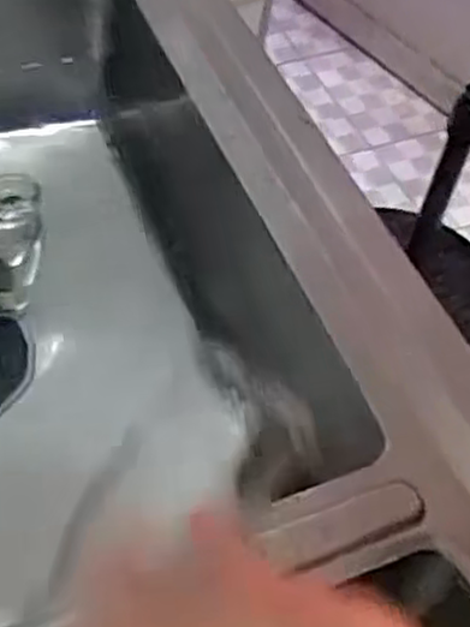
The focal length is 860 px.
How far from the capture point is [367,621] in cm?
31.3

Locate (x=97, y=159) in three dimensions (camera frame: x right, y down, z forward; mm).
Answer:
(-132, -148, 813)

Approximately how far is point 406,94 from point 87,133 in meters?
1.250

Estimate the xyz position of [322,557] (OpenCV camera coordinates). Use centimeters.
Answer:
(4.3, 11.9, 45.8)

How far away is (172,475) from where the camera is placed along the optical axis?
708 mm

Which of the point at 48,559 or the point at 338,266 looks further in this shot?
the point at 48,559

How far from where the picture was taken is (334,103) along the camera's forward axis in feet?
5.919

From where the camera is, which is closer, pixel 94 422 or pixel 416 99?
pixel 94 422

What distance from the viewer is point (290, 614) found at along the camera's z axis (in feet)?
1.033

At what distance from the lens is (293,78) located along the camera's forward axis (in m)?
1.858

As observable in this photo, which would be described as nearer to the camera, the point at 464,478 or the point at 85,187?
the point at 464,478

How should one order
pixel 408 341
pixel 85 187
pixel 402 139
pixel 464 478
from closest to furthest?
1. pixel 464 478
2. pixel 408 341
3. pixel 85 187
4. pixel 402 139

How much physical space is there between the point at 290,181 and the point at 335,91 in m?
1.341

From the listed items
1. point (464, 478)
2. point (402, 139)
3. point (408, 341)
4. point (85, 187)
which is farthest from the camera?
point (402, 139)

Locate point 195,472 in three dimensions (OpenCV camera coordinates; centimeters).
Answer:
(-3.2, 12.4, 71.1)

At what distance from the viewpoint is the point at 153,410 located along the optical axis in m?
0.721

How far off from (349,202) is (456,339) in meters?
0.117

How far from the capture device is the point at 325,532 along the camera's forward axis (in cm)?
46.4

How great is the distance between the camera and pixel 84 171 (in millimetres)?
810

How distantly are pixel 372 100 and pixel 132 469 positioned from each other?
1357mm

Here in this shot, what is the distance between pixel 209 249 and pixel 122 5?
26.5cm

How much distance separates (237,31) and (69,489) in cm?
38.4

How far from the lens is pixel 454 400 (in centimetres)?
53.6
